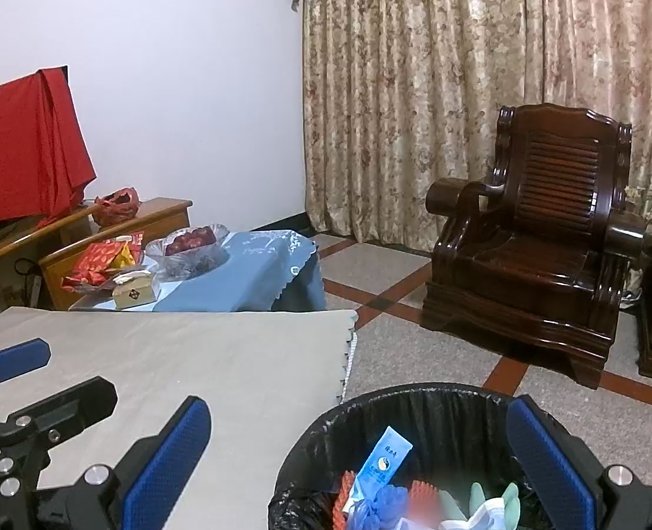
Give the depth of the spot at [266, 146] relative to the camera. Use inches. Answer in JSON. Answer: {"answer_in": 98.1}
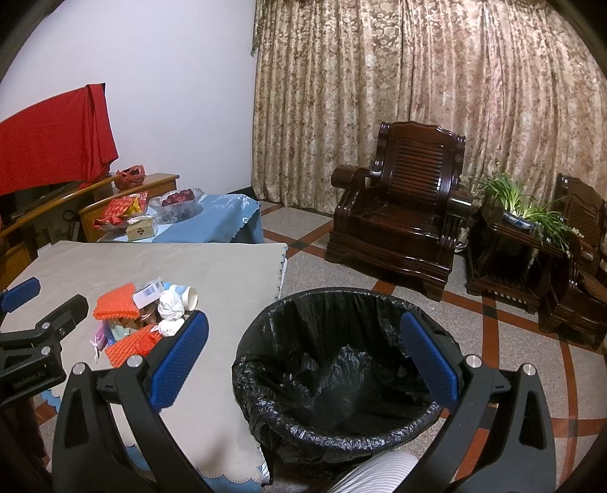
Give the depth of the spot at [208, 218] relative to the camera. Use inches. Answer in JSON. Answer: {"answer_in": 35.5}
